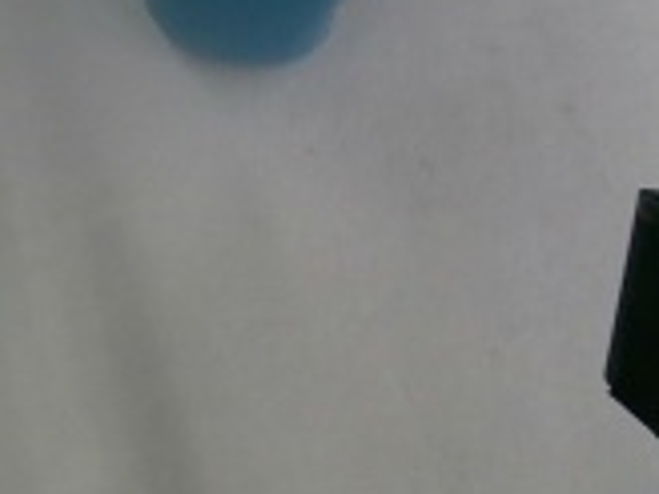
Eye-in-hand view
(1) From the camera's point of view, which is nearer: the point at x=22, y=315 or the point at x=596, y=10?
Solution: The point at x=22, y=315.
